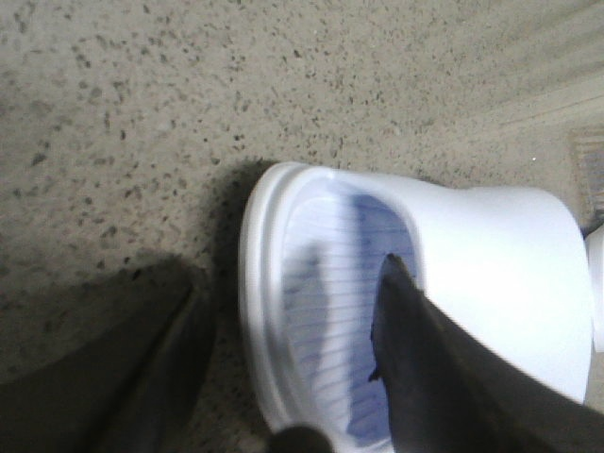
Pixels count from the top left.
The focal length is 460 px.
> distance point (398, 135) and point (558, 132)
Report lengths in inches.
8.8
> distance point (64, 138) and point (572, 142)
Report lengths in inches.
15.6
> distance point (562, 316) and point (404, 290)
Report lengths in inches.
3.3
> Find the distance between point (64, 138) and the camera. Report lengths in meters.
0.113
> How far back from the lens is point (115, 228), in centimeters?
11.8
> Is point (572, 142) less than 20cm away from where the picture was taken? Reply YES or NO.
NO
